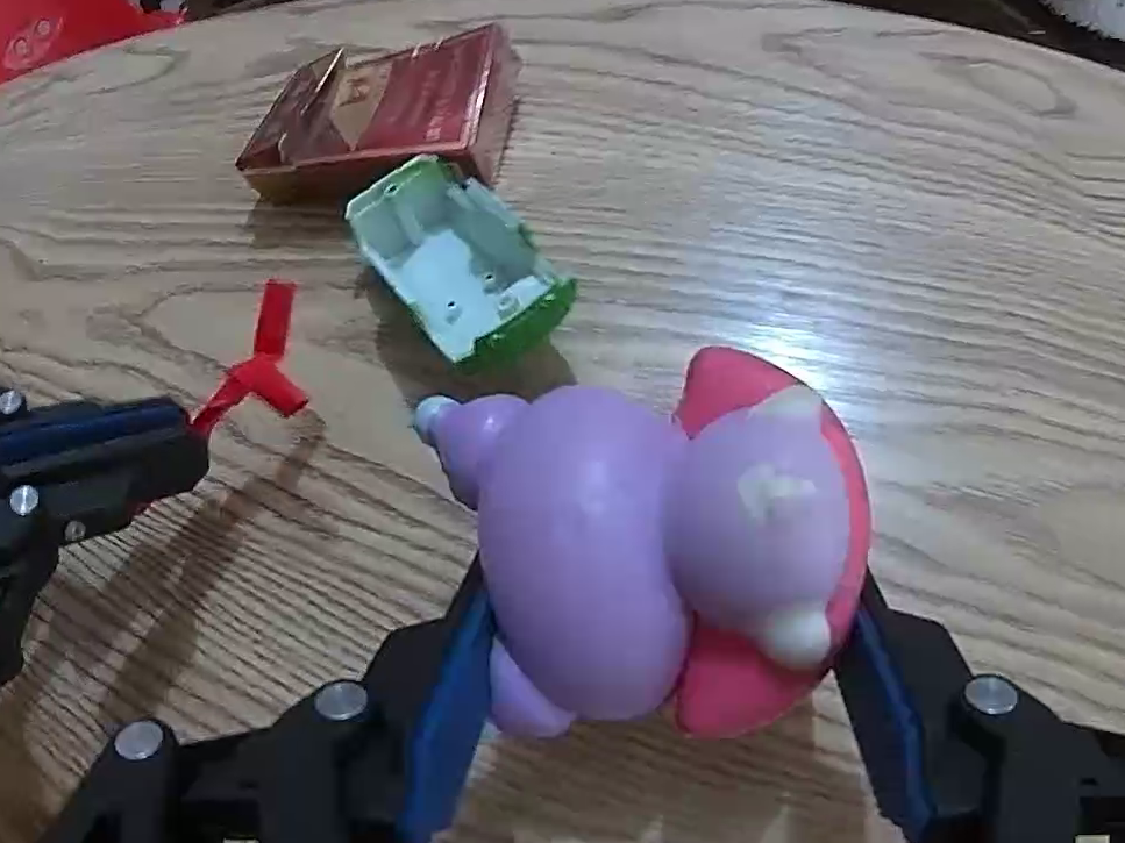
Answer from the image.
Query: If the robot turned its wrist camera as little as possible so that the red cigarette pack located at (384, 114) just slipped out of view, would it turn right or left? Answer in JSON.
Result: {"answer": "right"}
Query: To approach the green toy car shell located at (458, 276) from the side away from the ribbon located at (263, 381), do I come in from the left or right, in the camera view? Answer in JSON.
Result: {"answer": "right"}
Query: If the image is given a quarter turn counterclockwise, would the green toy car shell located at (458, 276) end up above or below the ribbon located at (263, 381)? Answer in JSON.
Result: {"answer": "above"}
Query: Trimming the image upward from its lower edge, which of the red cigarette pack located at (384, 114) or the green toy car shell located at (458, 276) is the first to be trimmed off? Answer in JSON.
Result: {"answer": "the green toy car shell"}
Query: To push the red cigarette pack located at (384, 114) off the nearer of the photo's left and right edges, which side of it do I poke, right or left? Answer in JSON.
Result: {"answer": "right"}
